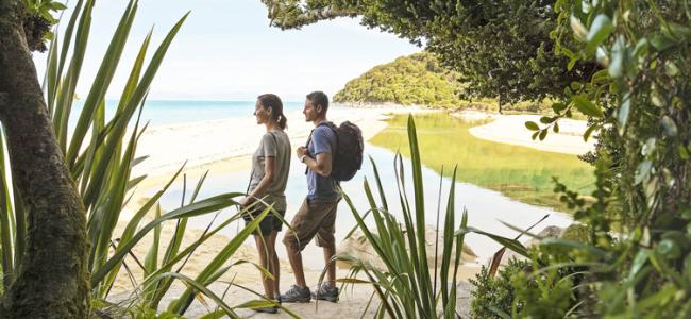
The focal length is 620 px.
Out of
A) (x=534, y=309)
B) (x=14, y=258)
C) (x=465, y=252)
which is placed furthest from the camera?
(x=465, y=252)

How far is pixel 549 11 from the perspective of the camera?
141 inches

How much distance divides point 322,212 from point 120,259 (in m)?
2.60

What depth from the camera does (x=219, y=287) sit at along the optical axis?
15.3 feet

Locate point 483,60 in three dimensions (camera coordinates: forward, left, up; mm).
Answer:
(3740, -831, 600)

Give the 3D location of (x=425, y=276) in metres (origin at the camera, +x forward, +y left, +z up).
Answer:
(1.79, -0.23, -0.34)

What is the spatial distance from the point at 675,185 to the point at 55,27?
177cm

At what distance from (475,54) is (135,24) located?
80.5m

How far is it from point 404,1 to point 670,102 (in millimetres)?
3223

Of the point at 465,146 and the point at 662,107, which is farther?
the point at 465,146

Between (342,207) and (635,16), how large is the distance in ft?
32.8

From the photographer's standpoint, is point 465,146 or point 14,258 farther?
point 465,146

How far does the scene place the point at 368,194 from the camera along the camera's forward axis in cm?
193

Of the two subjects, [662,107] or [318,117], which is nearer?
[662,107]

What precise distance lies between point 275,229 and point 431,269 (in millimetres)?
3152

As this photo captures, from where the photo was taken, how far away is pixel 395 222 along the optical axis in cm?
178

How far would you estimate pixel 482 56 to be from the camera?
373 cm

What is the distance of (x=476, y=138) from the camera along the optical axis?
2622 cm

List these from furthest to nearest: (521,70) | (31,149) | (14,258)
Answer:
(521,70) → (14,258) → (31,149)

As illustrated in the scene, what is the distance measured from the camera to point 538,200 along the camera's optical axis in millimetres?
11617

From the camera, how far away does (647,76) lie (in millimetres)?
563

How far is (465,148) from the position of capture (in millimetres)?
22766

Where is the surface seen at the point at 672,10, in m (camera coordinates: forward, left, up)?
(0.68, -0.36, 0.16)
